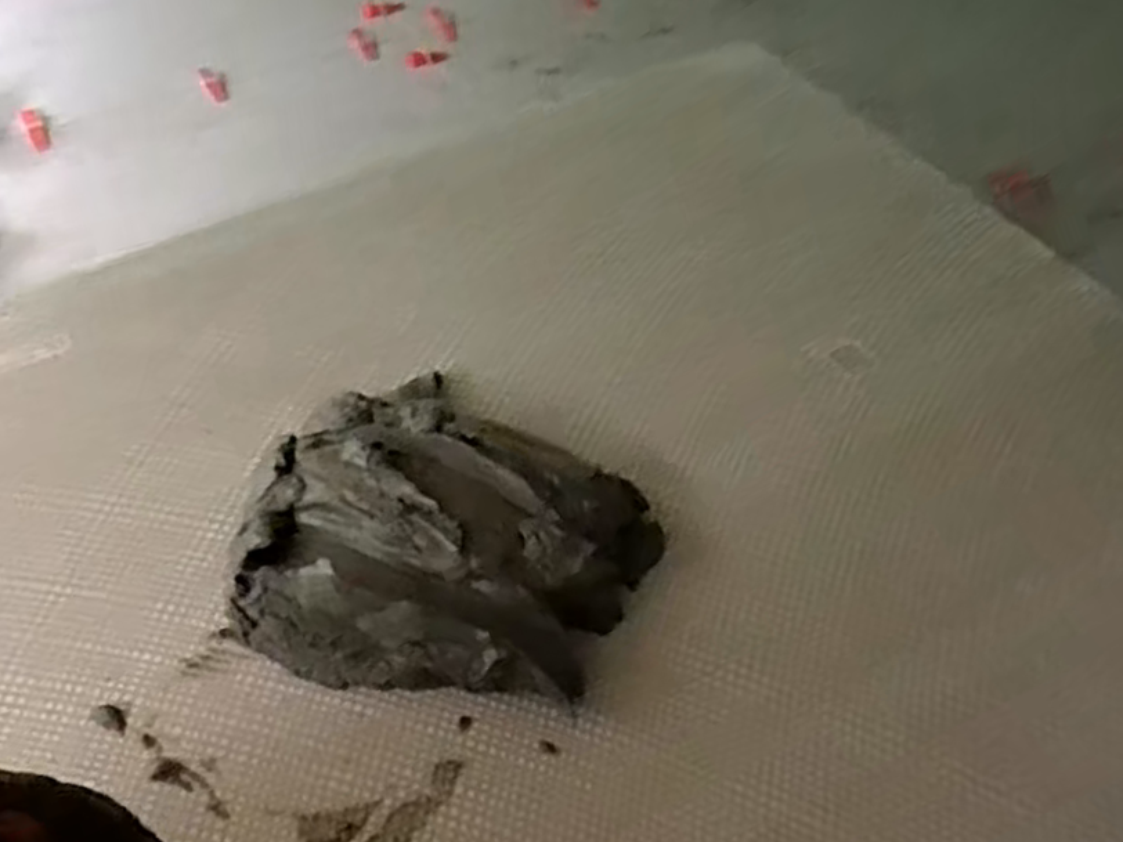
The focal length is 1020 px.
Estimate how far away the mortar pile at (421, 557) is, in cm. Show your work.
Edge pixels: (277, 443), (610, 633)
Real span ≈ 22.8 cm
Span in pixels = sqrt((610 - 277)^2 + (633 - 443)^2) = 383 px
Depth = focal length * real span / span in pixels = 1020 * 22.8 / 383 = 60.7 cm
